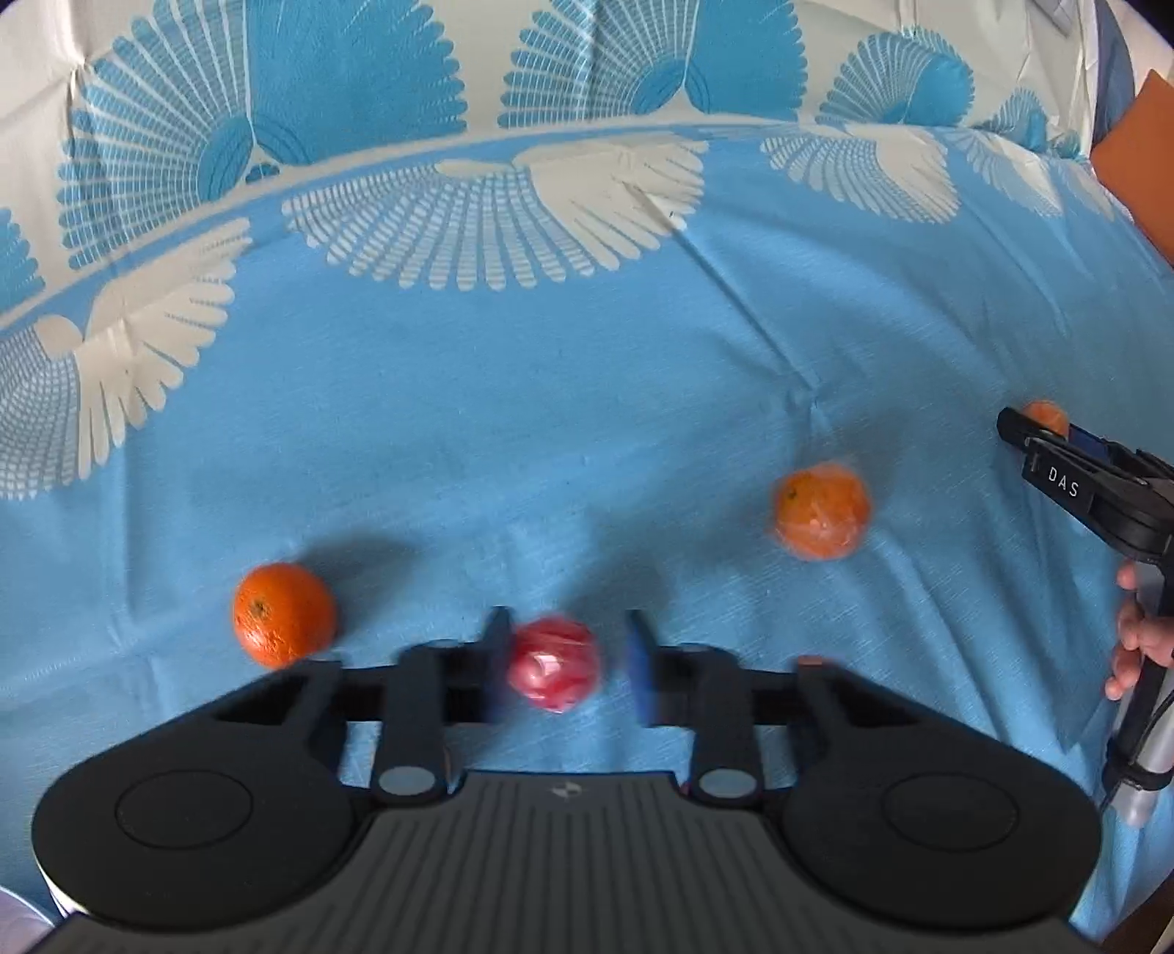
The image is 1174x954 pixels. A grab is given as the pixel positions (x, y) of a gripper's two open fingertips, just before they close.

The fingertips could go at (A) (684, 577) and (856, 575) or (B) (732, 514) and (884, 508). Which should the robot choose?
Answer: B

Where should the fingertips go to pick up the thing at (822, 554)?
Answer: [[768, 460], [861, 574]]

